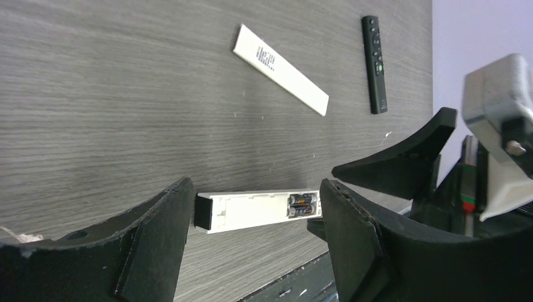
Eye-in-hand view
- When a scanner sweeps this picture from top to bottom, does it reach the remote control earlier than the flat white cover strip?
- no
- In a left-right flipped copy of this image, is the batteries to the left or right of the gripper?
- left
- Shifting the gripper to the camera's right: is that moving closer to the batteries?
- yes
